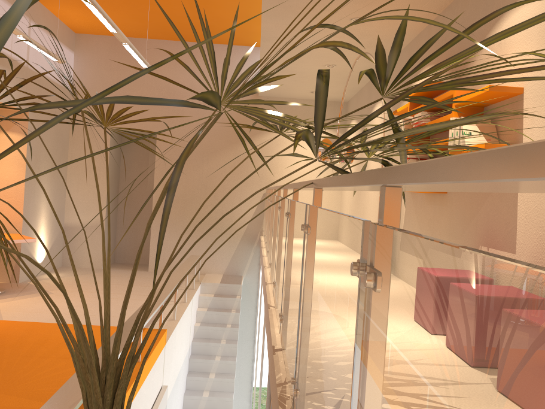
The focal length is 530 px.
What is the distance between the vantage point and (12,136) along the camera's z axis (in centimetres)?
801

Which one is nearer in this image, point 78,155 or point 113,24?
point 113,24

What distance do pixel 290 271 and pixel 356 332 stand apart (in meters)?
1.52

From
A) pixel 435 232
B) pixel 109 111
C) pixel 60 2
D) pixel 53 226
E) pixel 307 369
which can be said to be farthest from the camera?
pixel 53 226

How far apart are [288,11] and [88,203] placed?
20.2ft

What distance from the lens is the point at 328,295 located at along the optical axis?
3.97ft

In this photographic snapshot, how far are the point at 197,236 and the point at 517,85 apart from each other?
288 inches

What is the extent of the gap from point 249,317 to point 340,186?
8.97 meters

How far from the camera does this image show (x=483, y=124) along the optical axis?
3.60 metres

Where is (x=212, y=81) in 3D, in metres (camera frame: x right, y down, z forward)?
(-0.26, -0.54, 2.34)

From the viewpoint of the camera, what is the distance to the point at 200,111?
32.3 ft

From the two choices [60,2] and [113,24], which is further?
[60,2]

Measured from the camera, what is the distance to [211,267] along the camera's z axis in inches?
391

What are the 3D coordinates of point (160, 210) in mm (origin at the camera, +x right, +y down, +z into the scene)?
(-2089, 111, 9867)

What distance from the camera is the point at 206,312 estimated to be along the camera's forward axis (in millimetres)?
8566

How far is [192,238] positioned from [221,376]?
2.92 metres

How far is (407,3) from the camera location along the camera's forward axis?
15.5 ft

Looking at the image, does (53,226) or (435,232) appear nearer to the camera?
(435,232)

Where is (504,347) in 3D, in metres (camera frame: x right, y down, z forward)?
(0.16, 0.10, 0.37)

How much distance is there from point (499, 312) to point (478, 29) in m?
4.13

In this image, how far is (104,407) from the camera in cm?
180

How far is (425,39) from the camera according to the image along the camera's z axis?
5320 mm

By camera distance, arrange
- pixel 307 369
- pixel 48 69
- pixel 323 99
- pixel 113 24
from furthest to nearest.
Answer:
pixel 48 69 → pixel 113 24 → pixel 307 369 → pixel 323 99
